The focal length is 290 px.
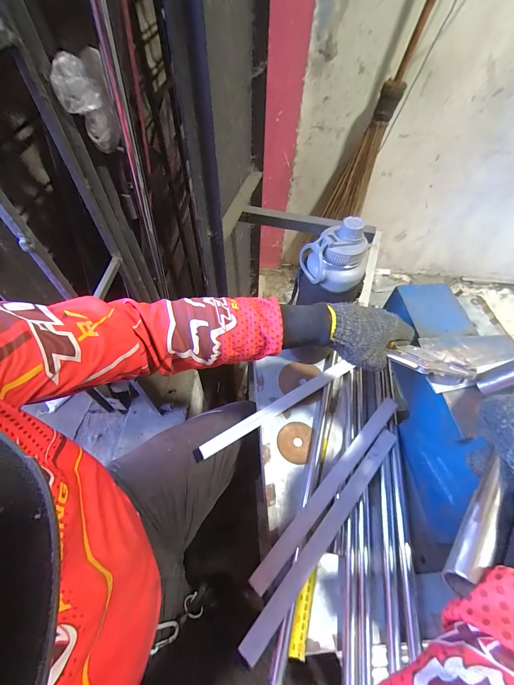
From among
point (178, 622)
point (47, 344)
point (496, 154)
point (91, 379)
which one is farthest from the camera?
point (496, 154)

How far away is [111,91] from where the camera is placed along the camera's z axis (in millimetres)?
322

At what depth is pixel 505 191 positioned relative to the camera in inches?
45.06

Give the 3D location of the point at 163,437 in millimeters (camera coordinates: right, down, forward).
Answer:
(-186, 189, 570)

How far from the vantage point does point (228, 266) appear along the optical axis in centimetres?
62.2

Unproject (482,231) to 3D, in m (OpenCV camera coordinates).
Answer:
(1.015, -0.501, 1.286)

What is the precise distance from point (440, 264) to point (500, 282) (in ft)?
1.069

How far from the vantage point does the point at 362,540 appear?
0.435m

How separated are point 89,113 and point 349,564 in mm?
671

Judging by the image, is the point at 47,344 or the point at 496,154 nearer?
the point at 47,344

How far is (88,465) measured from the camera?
0.333 m

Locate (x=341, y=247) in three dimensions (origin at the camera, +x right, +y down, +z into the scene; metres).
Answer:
(0.119, -0.134, 0.403)

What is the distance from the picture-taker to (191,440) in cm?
56.0

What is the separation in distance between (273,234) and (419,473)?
1.157 m

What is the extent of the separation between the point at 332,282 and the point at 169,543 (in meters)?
0.483

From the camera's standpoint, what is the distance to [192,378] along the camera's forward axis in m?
0.764

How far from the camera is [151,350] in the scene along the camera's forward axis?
0.327 meters

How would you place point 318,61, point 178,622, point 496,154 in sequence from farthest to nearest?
point 496,154, point 318,61, point 178,622

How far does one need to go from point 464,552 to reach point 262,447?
35.5 cm

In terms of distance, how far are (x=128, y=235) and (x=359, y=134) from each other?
0.992 m

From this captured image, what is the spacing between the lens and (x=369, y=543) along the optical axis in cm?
43.5

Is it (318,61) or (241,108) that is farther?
(318,61)
